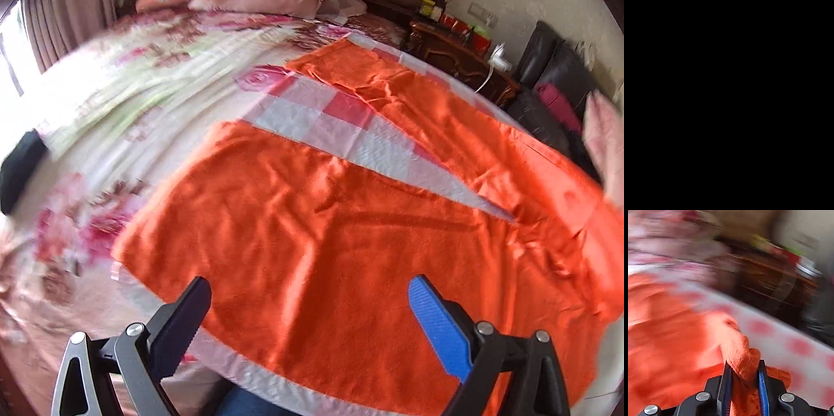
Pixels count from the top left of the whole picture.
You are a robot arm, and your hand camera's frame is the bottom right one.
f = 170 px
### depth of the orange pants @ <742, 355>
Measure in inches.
4.5 inches

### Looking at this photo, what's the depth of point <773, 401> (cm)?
7.7 centimetres

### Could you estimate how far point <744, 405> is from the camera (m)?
0.107 metres

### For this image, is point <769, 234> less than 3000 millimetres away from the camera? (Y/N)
Y

